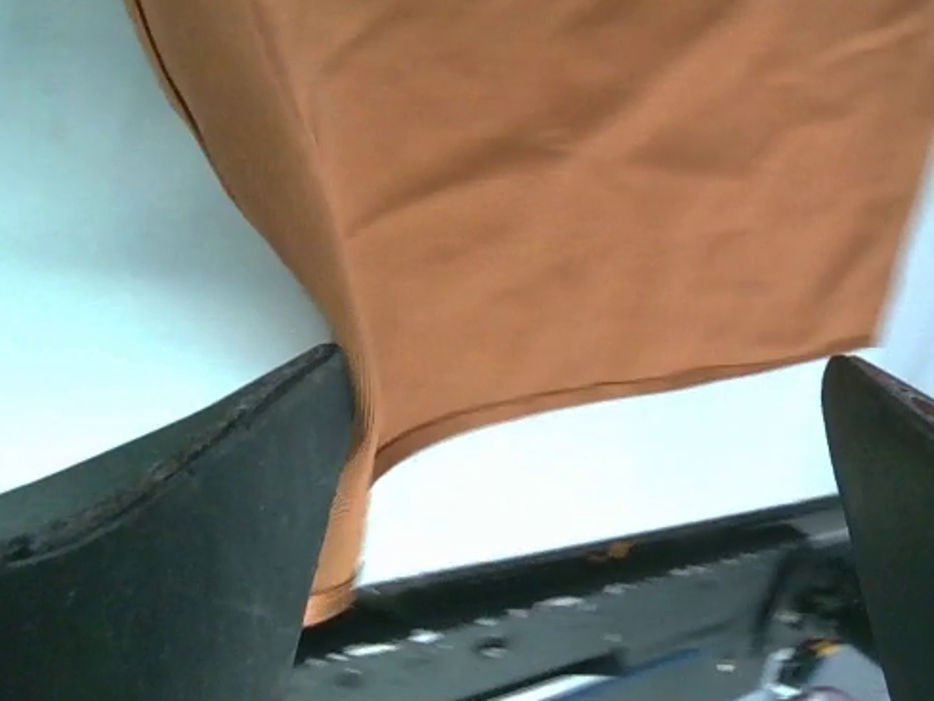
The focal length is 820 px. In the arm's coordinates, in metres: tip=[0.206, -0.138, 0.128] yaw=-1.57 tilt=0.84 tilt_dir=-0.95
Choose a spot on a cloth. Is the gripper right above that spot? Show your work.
Cloth: pixel (554, 42)
Spot straight below the gripper: (308, 213)
Offset right in the picture ≈ 0.089 m
Offset up in the picture ≈ 0.035 m
Picture right, in the arm's axes = (cos(yaw), sin(yaw)) = (cos(-1.57), sin(-1.57)) = (0.001, -1.000)
Picture up, in the arm's axes = (-sin(yaw), cos(yaw)) = (1.000, 0.001)
Move = offset right * picture right + offset up * picture up = 0.089 * (0.001, -1.000) + 0.035 * (1.000, 0.001) = (0.035, -0.089) m
Target = tip + move = (0.206, -0.138) + (0.035, -0.089) = (0.241, -0.227) m
Distance to move = sqrt(0.035^2 + (-0.089)^2) = 0.096 m
Lined up (within 0.02 m)? 0.096 >= 0.02, so no
